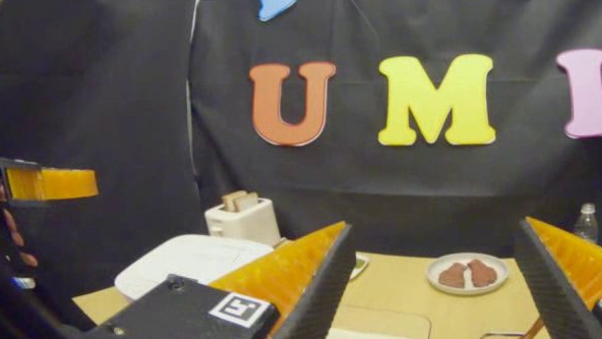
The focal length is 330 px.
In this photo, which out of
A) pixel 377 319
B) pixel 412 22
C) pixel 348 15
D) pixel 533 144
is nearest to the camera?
pixel 377 319

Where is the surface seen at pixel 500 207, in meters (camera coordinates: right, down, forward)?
(0.563, 0.152, 0.817)

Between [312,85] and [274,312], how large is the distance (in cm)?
98.3

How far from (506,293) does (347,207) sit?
56.8cm

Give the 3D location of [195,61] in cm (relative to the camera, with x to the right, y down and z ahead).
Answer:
(-43.9, -42.3, 115.7)

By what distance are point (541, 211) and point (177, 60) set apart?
4.304 feet

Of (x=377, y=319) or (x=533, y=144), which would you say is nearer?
(x=377, y=319)

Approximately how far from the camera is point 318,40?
984 mm

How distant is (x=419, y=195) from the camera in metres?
0.925

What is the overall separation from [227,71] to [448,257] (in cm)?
99.1

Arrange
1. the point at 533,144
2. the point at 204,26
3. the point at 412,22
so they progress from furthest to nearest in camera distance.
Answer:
the point at 204,26
the point at 412,22
the point at 533,144

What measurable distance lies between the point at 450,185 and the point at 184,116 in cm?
93.4

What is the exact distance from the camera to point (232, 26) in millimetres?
1098

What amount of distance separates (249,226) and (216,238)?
0.777 ft

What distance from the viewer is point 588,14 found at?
1.834 ft

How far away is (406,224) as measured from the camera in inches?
37.87

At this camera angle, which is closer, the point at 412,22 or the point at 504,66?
the point at 504,66

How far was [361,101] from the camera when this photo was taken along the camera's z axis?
95.8 cm

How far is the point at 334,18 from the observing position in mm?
952

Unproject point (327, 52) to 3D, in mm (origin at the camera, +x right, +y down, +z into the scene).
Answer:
(72, -420, 980)

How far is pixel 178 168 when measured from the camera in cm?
110.5

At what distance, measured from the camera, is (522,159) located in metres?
0.759

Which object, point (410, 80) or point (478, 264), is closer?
point (478, 264)
